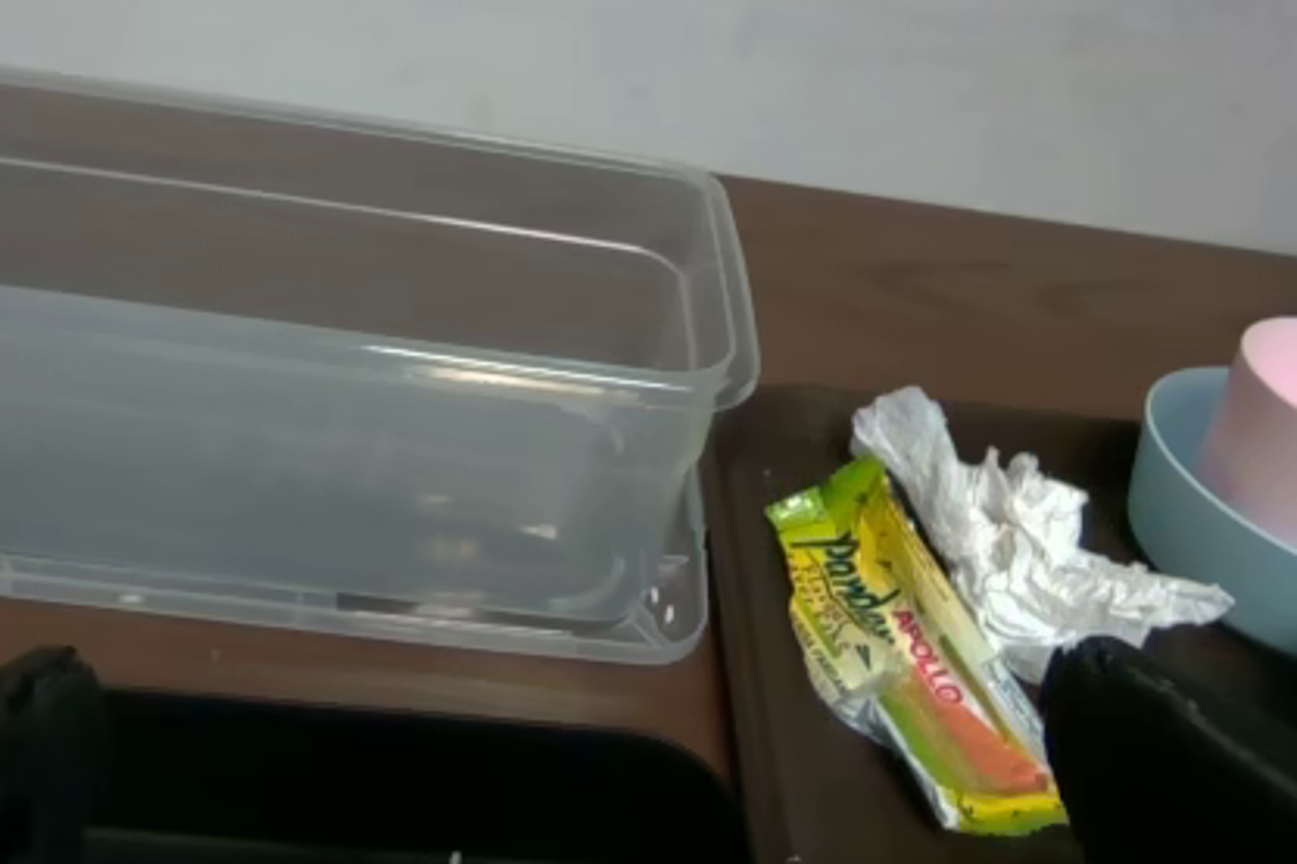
Suppose a robot must pull the white tissue near column 1049, row 597, not push it, so it ends up further off-centre in the image. Which side of the white tissue near column 1049, row 597 should the gripper hold, right or left? Right
If the image were mirrored left to right before planning, on which side, right or left, would the snack wrapper near column 911, row 678 appear? Left
